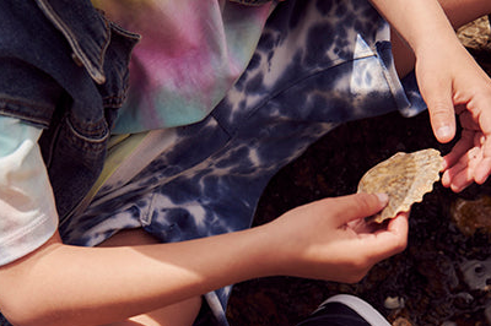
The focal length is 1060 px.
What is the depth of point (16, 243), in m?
0.655
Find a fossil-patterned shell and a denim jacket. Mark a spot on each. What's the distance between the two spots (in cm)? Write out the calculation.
Fossil-patterned shell: pixel (403, 180), depth ≈ 74.4 cm
Denim jacket: pixel (31, 72), depth ≈ 63.1 cm
Gap across the image ≈ 24.2 cm
Depth gap = 74.4 - 63.1 = 11.3 cm
Total distance = √(gap across the image² + depth gap²) = √(24.2² + 11.3²) = 26.7 cm
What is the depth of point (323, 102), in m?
0.794
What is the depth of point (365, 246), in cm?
68.6
